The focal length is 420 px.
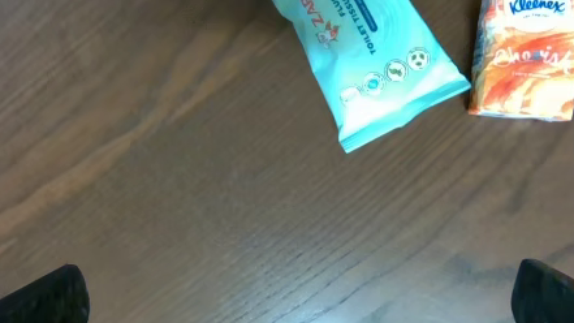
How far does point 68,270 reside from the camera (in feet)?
0.301

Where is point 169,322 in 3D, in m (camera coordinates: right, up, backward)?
(-0.079, -0.109, -0.292)

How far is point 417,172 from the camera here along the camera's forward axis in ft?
0.892

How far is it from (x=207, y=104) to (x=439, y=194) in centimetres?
16.4

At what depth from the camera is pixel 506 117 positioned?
255 mm

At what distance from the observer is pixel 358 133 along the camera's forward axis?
0.844 feet

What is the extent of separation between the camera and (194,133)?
288 millimetres

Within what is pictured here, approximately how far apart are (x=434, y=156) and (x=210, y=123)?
149mm

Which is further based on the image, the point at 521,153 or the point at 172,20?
the point at 172,20

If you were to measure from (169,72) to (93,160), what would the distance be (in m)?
0.082

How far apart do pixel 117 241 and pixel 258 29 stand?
0.175 meters

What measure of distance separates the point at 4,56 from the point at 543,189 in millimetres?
380

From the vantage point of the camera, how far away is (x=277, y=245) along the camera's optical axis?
283 mm

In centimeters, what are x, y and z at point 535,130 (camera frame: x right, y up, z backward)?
(15.8, 1.9, -26.3)

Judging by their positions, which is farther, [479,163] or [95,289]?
[95,289]

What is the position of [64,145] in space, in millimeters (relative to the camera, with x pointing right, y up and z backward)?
(-157, 12, -299)

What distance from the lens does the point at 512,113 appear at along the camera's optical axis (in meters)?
0.241

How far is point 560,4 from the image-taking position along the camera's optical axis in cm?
23.0

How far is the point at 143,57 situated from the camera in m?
0.291

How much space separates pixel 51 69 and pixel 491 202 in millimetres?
313
